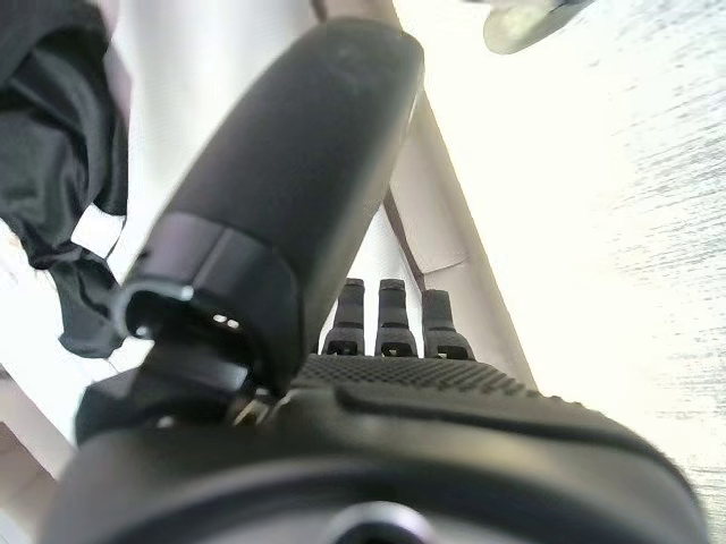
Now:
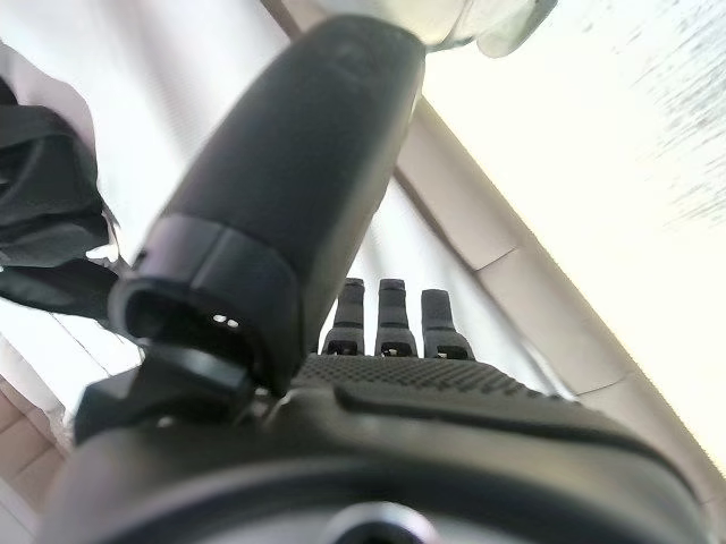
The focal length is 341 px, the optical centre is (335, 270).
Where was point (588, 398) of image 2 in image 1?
hidden
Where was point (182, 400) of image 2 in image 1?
on the gripper
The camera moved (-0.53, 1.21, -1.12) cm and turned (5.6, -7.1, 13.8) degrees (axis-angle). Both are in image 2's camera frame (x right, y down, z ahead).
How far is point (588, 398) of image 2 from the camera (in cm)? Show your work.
Match in image 1: hidden, so can't triangulate
Estimated depth ≈ 51.2 cm
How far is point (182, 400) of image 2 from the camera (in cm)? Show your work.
Match in image 1: it moves with the camera, so can't triangulate
Estimated depth ≈ 4.7 cm
